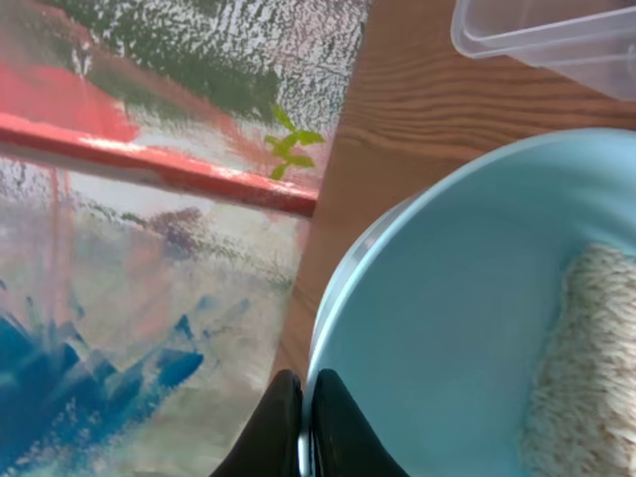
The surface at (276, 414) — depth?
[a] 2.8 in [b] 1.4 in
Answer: [a] 2.8 in
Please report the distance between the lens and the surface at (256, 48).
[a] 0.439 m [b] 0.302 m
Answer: [a] 0.439 m
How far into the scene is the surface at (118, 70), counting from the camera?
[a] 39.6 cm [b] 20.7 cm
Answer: [a] 39.6 cm
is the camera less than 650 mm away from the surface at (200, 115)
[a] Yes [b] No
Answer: [a] Yes
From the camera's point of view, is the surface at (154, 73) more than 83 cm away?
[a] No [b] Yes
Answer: [a] No
